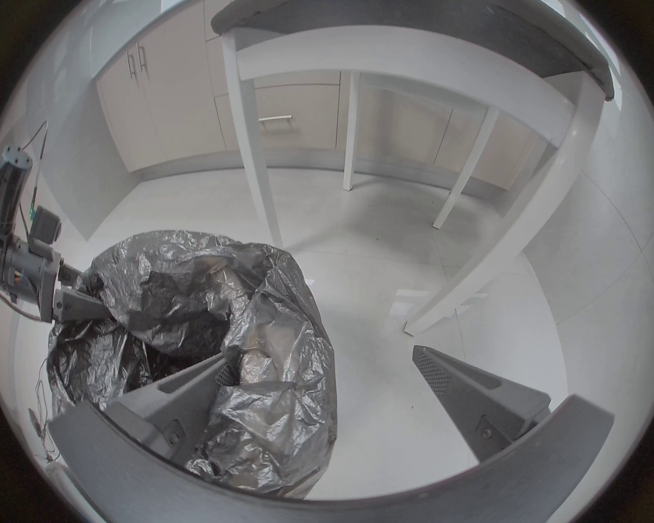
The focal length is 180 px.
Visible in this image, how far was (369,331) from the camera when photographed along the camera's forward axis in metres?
0.316

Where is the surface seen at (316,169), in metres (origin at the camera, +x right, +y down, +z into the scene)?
(-0.045, -0.395, 0.700)

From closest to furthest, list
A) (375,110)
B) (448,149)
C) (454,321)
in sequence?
(454,321) < (375,110) < (448,149)

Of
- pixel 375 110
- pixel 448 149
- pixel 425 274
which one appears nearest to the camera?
pixel 425 274

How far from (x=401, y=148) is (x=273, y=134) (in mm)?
472

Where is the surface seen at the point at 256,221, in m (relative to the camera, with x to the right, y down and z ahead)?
(-0.210, -0.121, 0.495)

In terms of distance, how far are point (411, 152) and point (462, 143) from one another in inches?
8.01

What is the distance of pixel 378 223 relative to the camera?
0.501 meters

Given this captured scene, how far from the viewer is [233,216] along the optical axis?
50.9cm

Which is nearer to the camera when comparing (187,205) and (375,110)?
(375,110)

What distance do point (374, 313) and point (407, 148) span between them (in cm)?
58.0

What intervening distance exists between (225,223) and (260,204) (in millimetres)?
282

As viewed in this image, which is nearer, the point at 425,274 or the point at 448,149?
the point at 425,274

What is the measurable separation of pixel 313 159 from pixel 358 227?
40.4 centimetres

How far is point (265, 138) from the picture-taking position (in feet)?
1.842

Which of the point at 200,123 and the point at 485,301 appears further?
the point at 200,123

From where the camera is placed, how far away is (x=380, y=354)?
29.0 cm

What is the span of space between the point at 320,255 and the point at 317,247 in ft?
0.088

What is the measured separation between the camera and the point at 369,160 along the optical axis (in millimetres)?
633

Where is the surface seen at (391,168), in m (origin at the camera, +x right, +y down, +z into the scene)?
(0.265, -0.386, 0.645)

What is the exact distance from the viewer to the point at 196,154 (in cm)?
60.1

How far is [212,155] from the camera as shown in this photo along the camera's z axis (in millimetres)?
658

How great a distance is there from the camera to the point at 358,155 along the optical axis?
0.624 m
